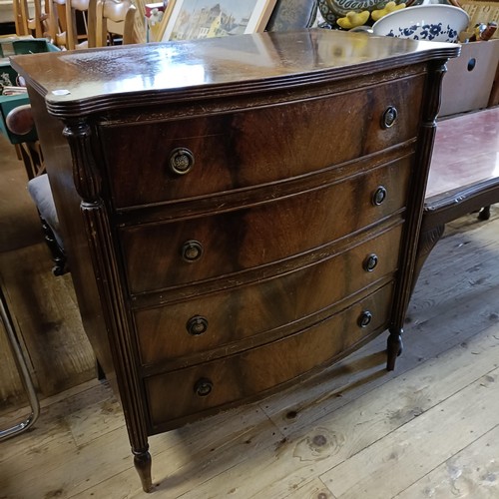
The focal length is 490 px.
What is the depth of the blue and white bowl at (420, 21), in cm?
156.2
